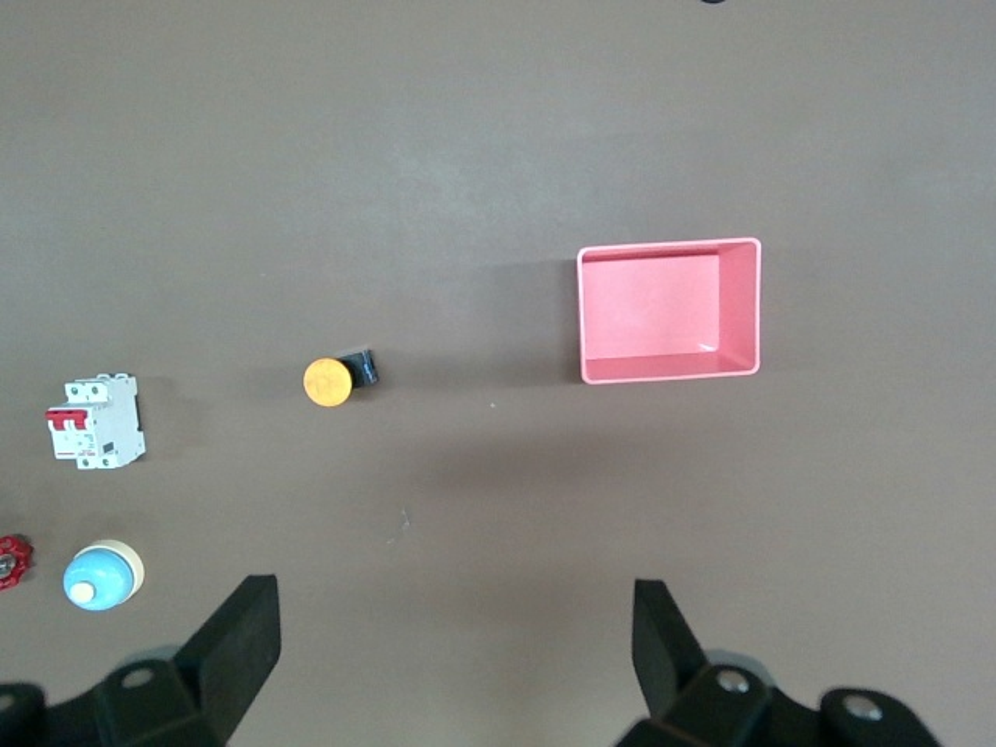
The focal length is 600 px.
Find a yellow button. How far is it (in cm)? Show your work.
Location: (327, 377)
Opposite edges: (327, 358), (327, 405)
Size in the image = 405 - 358 = 47 px
Real size: about 3.7 cm
Depth = focal length * real size / size in the image = 600 * 3.7 / 47 = 47.2 cm
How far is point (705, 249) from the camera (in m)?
0.512
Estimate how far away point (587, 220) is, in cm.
53.1
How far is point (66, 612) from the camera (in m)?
0.599
